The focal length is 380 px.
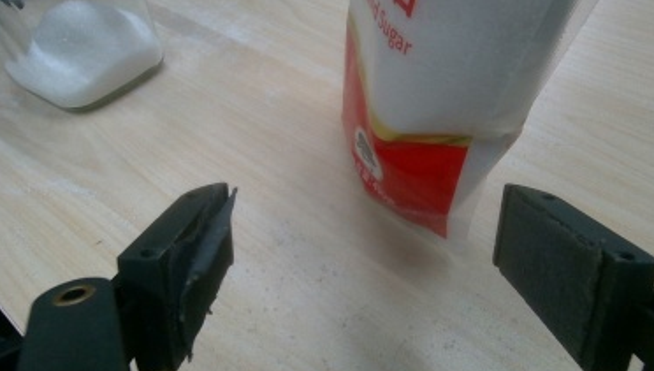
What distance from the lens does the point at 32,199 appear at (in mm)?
186

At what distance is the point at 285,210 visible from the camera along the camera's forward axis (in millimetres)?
177

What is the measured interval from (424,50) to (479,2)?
0.71 inches

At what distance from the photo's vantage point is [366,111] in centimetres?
13.1

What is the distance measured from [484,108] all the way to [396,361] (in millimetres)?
92

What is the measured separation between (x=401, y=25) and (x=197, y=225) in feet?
0.229

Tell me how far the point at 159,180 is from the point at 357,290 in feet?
0.370

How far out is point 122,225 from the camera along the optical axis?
0.175m

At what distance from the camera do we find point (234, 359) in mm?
138

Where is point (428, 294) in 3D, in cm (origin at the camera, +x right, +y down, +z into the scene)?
(4.0, 4.3, 15.1)

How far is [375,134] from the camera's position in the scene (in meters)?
0.128

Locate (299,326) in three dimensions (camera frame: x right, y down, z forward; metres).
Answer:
(-0.010, 0.053, 0.145)

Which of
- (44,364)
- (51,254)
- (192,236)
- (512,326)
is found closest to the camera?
(44,364)

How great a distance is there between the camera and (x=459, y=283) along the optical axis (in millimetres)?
153

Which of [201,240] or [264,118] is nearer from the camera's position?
[201,240]

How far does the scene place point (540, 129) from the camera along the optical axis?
8.10 inches

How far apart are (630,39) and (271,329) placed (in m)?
0.298

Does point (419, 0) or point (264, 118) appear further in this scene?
point (264, 118)

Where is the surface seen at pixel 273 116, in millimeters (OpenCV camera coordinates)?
(-30, -39, 217)

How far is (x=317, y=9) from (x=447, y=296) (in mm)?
235

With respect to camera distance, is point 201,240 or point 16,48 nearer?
point 201,240

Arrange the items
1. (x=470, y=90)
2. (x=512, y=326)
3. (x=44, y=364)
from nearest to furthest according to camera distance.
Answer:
(x=44, y=364), (x=470, y=90), (x=512, y=326)

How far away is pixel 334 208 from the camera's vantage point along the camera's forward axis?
177 mm
